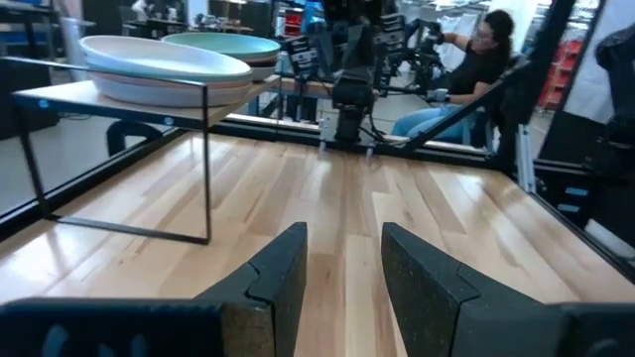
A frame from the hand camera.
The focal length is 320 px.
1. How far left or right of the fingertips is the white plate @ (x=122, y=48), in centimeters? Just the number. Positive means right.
-26.1
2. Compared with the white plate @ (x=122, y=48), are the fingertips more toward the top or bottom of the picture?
bottom
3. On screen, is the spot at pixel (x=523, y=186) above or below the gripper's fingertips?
above
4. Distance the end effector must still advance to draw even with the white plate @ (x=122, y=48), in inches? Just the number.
13.3
